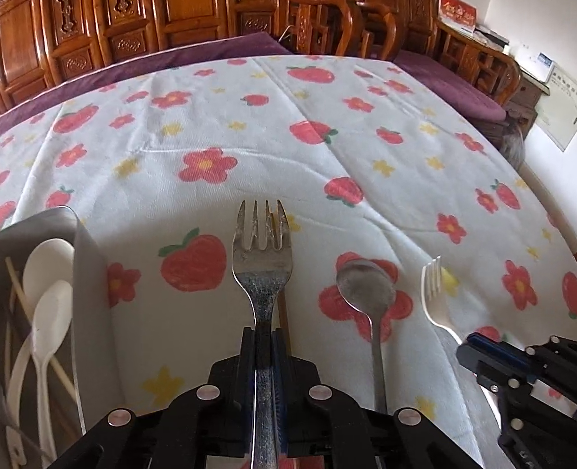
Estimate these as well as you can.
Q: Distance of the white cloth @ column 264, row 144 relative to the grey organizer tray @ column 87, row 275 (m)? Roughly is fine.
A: 0.21 metres
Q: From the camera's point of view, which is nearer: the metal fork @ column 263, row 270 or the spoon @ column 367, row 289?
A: the metal fork
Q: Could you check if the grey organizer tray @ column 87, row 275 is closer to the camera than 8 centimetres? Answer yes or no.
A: no
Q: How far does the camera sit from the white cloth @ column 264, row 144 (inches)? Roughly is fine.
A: 11 inches
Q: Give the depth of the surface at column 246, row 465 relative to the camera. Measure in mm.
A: 122 millimetres
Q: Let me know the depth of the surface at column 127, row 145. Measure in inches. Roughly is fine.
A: 11 inches
